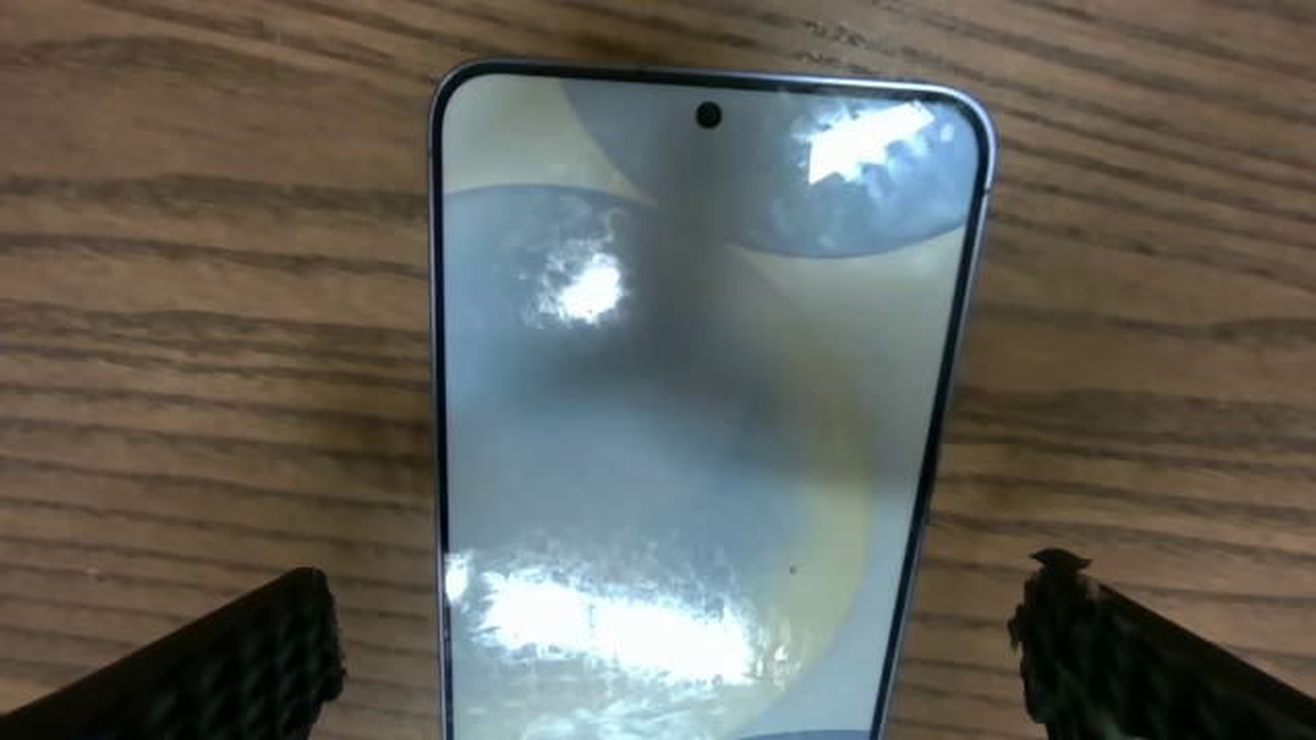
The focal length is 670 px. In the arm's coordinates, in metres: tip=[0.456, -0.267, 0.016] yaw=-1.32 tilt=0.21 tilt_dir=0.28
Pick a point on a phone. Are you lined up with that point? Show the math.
Phone: pixel (706, 227)
Where the gripper would land: (654, 559)
Offset right in the picture ≈ 0.007 m
Offset up in the picture ≈ 0.052 m
Picture right, in the arm's axes = (cos(yaw), sin(yaw)) = (cos(-1.32), sin(-1.32)) = (0.248, -0.969)
Picture up, in the arm's axes = (-sin(yaw), cos(yaw)) = (0.969, 0.248)
Move = offset right · picture right + offset up · picture up = 0.007 · (0.248, -0.969) + 0.052 · (0.969, 0.248) = (0.052, 0.006) m
Target = tip + move = (0.456, -0.267) + (0.052, 0.006) = (0.508, -0.261) m
Length of the move = √(0.052² + 0.006²) = 0.052 m
Lined up (within 0.02 m)? 0.052 ≥ 0.02, so no
